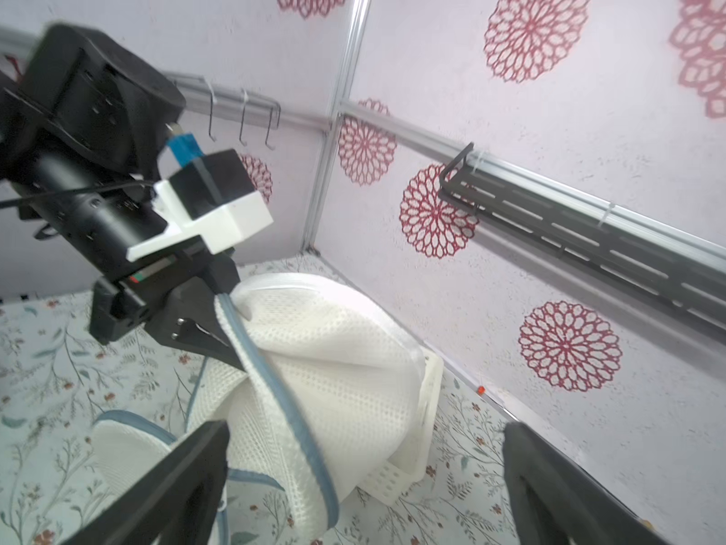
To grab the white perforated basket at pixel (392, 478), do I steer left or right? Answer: right
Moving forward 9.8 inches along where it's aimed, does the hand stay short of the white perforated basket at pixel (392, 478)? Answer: no
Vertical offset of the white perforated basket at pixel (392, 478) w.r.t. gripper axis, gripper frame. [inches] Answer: down 12 inches
